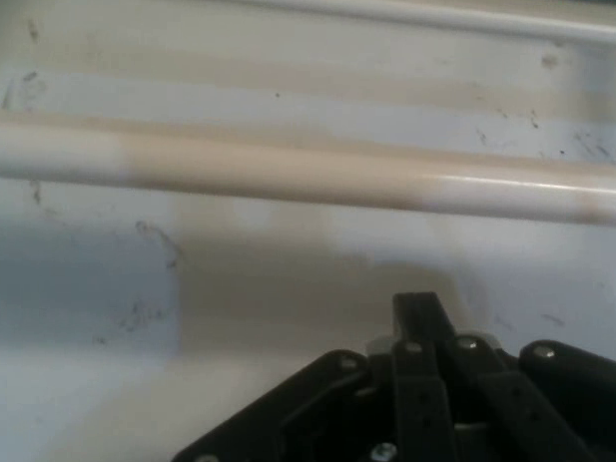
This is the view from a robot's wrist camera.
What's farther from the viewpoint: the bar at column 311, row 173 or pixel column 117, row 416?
pixel column 117, row 416

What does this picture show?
It shows a black gripper in front of a scuffed, whitish surface crossed by rounded, pale bars or ridges.

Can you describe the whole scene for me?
A black robotic gripper with visible screws reaches in from the bottom of the photo, in front of a pale, whitish surface. A rounded, light-coloured bar or ridge runs across the surface, with another similar one near the top edge. The surface has scattered dark scuffs and smudges, and soft shadows fall across it.

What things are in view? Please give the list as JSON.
["black gripper with screws", "pale scuffed surface", "rounded light-coloured bars or ridges", "dark scuff marks", "shadows"]

